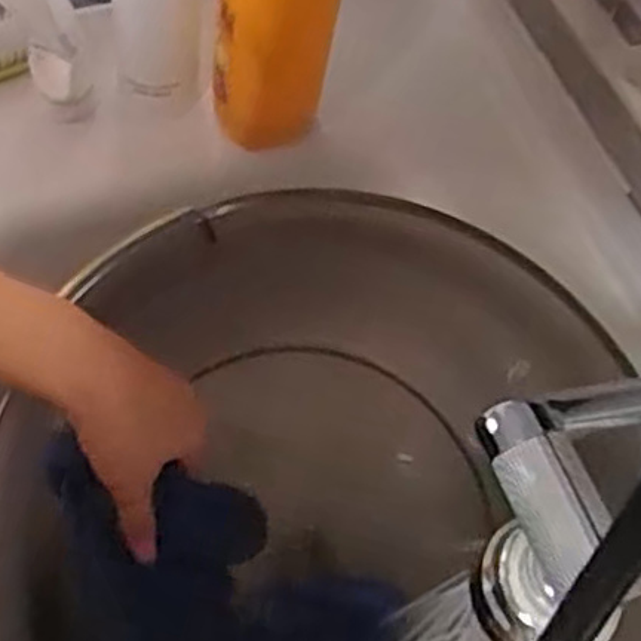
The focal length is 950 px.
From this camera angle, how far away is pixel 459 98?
2.368 feet

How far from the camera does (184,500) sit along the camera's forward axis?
562mm

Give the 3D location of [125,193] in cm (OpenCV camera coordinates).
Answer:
(-14.0, -9.1, 66.6)

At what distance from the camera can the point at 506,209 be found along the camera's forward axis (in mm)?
661

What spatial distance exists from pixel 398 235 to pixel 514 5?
30.6cm

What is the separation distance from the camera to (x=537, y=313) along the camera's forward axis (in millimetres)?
555

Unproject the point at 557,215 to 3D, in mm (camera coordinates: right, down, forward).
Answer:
(159, -72, 646)

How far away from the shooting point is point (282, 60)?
580 millimetres

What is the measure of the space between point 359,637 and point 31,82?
1.380 ft

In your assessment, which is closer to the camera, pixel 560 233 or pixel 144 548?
pixel 144 548

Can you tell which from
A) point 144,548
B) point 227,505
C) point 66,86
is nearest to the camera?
point 144,548

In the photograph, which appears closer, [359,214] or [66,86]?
[359,214]

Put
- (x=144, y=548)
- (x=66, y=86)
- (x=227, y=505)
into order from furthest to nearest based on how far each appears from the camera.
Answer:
1. (x=66, y=86)
2. (x=227, y=505)
3. (x=144, y=548)

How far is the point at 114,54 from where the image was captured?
641mm

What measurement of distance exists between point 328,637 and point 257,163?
1.057 ft

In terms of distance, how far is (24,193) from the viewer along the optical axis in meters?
0.66

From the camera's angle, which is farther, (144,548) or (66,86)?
(66,86)

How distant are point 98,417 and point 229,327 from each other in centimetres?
20.5

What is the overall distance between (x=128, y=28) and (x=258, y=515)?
0.34m

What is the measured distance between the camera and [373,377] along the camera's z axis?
641mm

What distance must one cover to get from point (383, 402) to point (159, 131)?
243 millimetres

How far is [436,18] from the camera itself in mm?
773

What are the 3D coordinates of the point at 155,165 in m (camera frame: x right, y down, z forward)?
(-0.118, -0.110, 0.661)
